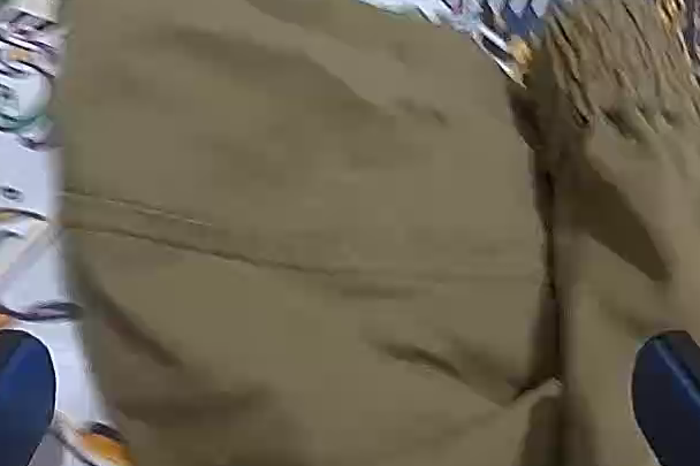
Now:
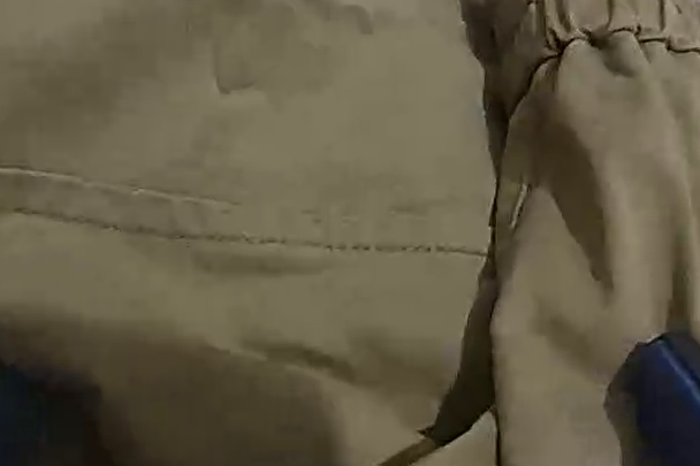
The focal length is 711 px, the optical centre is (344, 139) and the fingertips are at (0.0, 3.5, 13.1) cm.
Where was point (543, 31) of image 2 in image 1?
[573, 114]
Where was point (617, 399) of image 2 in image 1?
[633, 387]
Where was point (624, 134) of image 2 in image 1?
[637, 184]
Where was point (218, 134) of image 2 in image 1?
[348, 198]
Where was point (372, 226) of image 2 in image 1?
[458, 262]
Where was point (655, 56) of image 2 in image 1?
[657, 125]
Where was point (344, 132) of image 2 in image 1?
[435, 196]
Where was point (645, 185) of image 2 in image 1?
[656, 219]
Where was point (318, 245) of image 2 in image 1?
[420, 276]
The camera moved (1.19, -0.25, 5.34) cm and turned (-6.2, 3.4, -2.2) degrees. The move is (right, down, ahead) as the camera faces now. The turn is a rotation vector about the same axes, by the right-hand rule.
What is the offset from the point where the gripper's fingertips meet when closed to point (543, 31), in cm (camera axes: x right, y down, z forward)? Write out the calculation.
In image 1: (573, 114)
Lens distortion: too large to triangulate
Depth by eye ≈ 14.2 cm
Right of the camera = (x − centre x) × depth ÷ focal length = (543 − 344) × 14.2 ÷ 711 = 4.0 cm
Down from the camera = (y − centre y) × depth ÷ focal length = (31 − 139) × 14.2 ÷ 711 = -2.2 cm
Offset = (right, down, depth) − fingertips = (4.0, -2.2, 14.2) − (0.0, 3.5, 13.1) = (4.0, -5.7, 1.1) cm
Would closing now pinch that exact spot? no
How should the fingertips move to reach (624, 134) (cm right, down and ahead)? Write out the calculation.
In image 1: (637, 184)
Lens distortion: too large to triangulate
Depth by eye ≈ 12.5 cm
Right of the camera ≈ 5.2 cm
Down from the camera ≈ -0.1 cm
Offset = (right, down, depth) − fingertips = (5.2, -0.1, 12.5) − (0.0, 3.5, 13.1) = (5.2, -3.6, -0.6) cm
Would closing now pinch that exact spot? no
